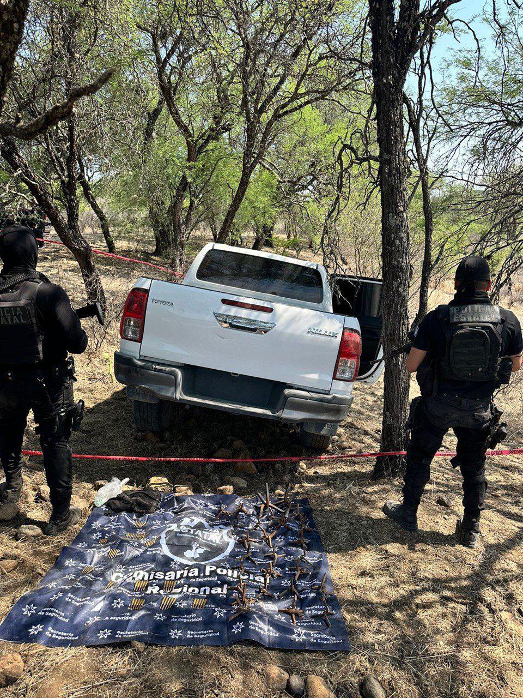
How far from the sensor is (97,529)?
10.1 feet

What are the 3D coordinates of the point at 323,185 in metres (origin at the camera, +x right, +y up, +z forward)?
(1.70, 4.49, 12.50)

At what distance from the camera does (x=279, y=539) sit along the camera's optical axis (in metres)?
3.14

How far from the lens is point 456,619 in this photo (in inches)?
103

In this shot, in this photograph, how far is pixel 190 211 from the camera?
36.2ft

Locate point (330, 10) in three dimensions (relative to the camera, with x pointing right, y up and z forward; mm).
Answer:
(1033, 5073, 6809)

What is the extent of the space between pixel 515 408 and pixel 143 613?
22.3 ft

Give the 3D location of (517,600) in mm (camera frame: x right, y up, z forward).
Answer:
(1581, -1547, 2803)

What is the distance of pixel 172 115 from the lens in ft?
30.5

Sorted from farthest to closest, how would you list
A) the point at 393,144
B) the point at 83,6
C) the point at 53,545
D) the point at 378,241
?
the point at 378,241, the point at 83,6, the point at 393,144, the point at 53,545

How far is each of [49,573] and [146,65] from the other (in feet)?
28.2

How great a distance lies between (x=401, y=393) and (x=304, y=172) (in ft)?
37.5

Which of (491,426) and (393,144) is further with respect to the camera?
(393,144)

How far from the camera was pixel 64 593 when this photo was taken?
2.47 meters

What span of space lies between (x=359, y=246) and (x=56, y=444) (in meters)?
12.1

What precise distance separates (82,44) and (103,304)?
364cm

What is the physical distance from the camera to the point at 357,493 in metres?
3.92

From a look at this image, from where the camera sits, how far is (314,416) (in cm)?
376

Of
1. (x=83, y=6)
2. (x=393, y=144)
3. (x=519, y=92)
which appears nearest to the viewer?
(x=393, y=144)

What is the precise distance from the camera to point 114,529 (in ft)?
10.1

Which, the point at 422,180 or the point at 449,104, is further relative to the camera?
the point at 449,104

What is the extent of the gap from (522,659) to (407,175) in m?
3.54

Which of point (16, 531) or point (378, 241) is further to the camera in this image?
point (378, 241)
